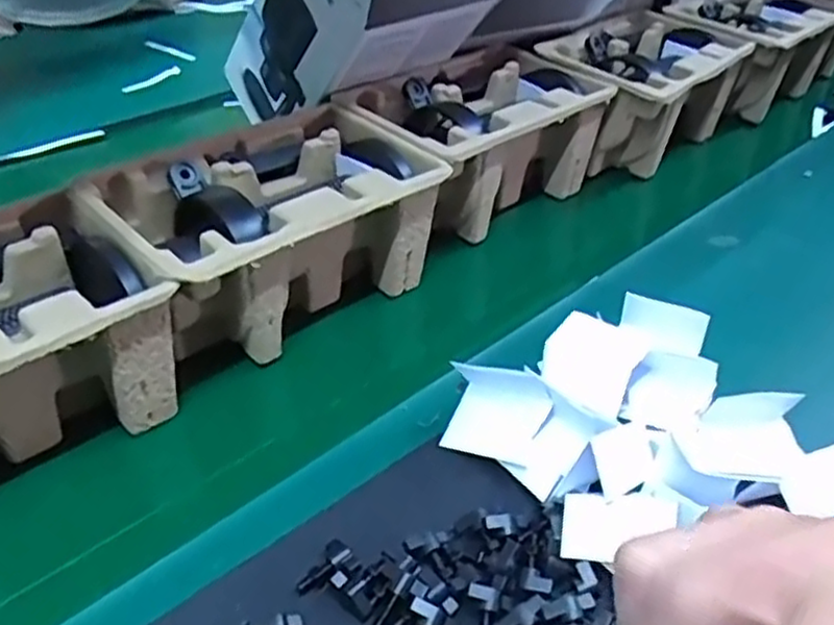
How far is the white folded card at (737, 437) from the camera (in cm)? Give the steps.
Endpoints: (671, 436), (794, 436)
Real span: about 7.7 cm
Apparent span = 794 - 671 = 123 px
Focal length: about 750 px
Depth = focal length * real span / apparent span = 750 * 7.7 / 123 = 47.0 cm
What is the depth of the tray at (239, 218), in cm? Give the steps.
Endpoints: (151, 269), (452, 168)
Real span: about 23.4 cm
Apparent span = sqrt((452 - 151)^2 + (269 - 168)^2) = 317 px
Depth = focal length * real span / apparent span = 750 * 23.4 / 317 = 55.4 cm
